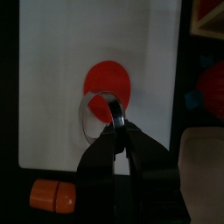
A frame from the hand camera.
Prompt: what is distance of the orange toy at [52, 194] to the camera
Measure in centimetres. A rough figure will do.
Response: The image puts the orange toy at [52, 194] at a depth of 22cm.

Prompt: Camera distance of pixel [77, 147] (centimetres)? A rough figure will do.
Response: From the viewpoint of this photo, pixel [77, 147] is 25cm away.

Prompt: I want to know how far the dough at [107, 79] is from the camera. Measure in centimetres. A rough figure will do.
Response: The dough at [107, 79] appears at a camera distance of 25cm.

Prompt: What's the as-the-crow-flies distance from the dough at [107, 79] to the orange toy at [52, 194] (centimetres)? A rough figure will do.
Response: distance from the dough at [107, 79] to the orange toy at [52, 194] is roughly 17cm

